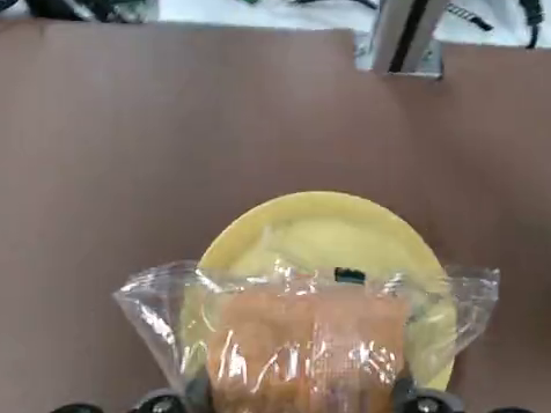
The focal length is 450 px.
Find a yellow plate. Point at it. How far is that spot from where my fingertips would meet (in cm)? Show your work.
Where the fingertips would meet: at (311, 363), depth ≈ 15.6 cm
Yellow plate: at (318, 229), depth ≈ 33.3 cm
Forward = object depth − fingertip depth = 33.3 − 15.6 = 17.7 cm
Right of the fingertips ≈ -0.4 cm
Down from the fingertips ≈ -4.2 cm
Straight-line distance = √(forward² + right² + down²) = √(17.7² + (-0.4)² + (-4.2)²) = 18.2 cm
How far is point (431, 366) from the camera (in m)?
0.174
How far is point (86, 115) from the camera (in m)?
0.350
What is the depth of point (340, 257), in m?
0.329
